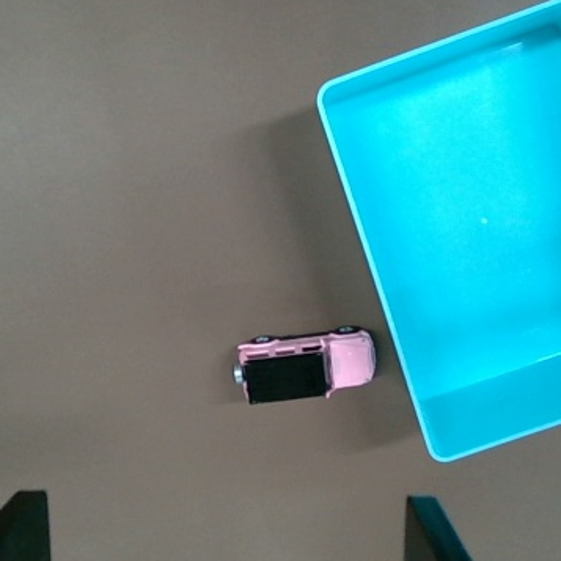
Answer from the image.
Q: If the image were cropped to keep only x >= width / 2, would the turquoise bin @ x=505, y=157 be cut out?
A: no
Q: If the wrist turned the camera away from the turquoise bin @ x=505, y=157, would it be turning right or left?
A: left
